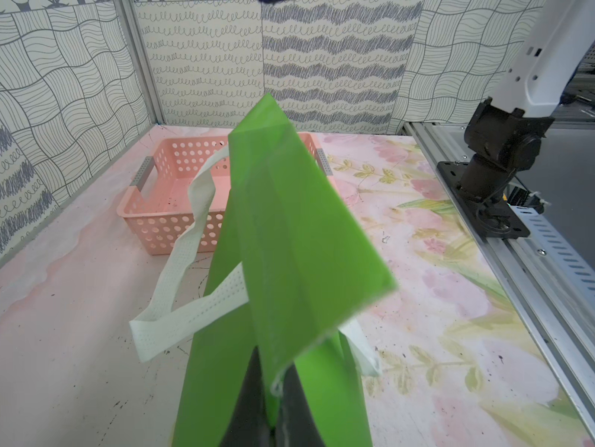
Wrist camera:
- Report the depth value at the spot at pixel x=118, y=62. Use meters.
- 0.564 m.
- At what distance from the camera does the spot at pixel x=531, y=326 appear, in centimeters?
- 33.0 cm.
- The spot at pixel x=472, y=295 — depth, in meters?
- 0.354 m.
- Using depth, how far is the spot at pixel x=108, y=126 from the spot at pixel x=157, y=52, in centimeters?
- 24.0 cm.
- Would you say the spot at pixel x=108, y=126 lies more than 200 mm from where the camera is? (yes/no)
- Yes.
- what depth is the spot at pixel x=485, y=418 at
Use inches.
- 10.2 in.
